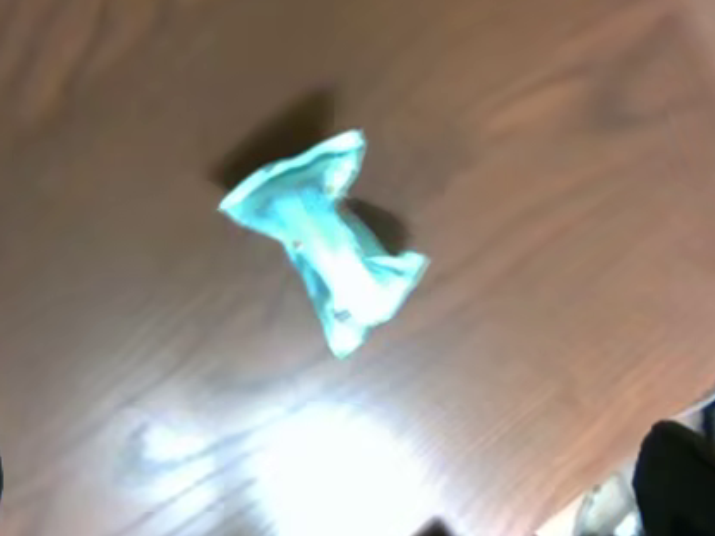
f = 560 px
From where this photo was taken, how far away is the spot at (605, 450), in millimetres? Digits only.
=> 434
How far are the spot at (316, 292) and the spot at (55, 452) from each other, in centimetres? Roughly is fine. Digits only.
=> 19
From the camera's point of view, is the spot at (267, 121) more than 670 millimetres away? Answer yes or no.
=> No.
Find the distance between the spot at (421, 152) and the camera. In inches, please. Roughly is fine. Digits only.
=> 14
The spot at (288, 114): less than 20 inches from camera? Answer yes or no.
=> Yes.
